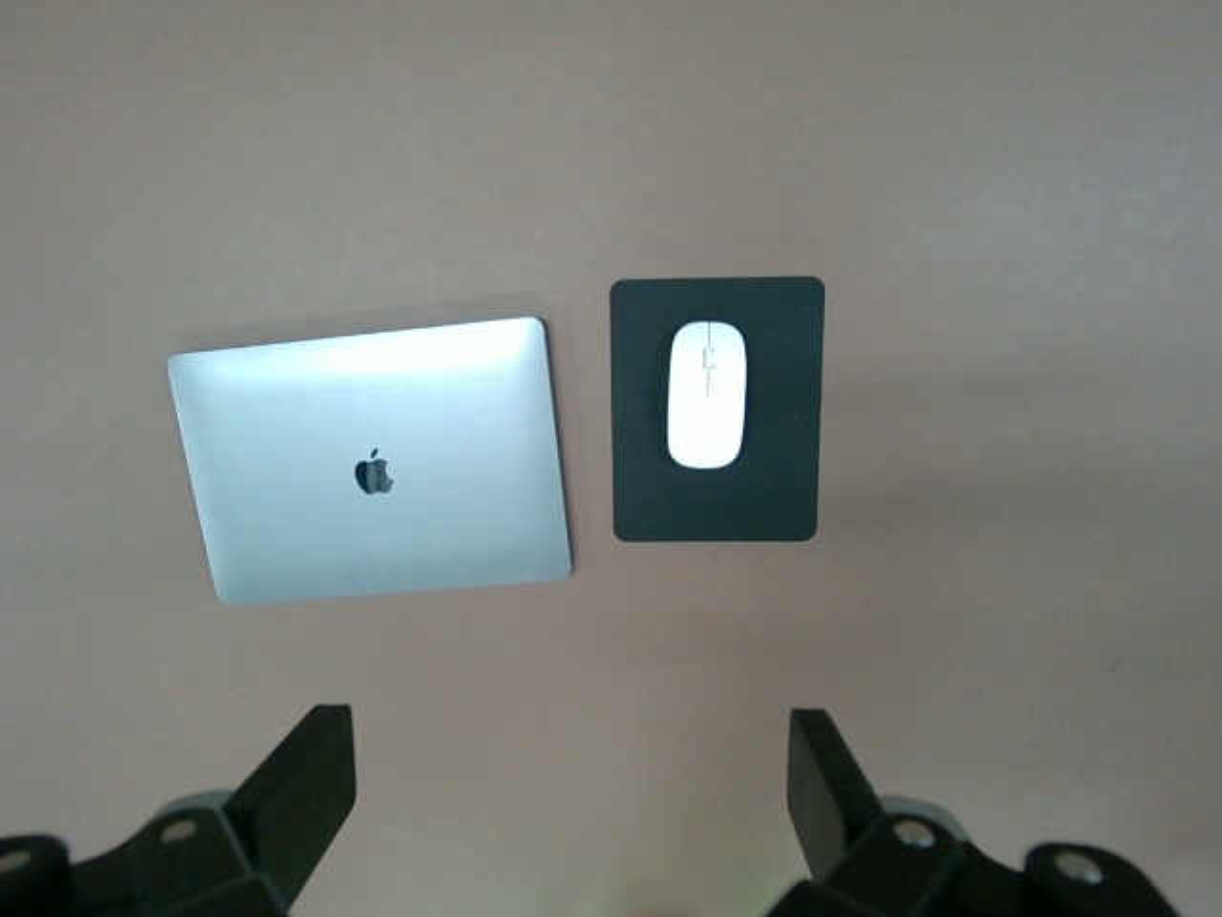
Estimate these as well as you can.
**Question:** To move the silver laptop away from the middle of the image, do I slide it left or right?
**Answer:** left

**Question:** In pixel coordinates, is x of the silver laptop minus x of the white mouse negative or positive?
**Answer:** negative

**Question:** Suppose you set the white mouse and the silver laptop one over the other. Which one could be fully concealed beneath the other, the white mouse or the silver laptop?
**Answer:** the white mouse

**Question:** Is a small cleared corner of the counter enough for the white mouse if it's enough for the silver laptop?
**Answer:** yes

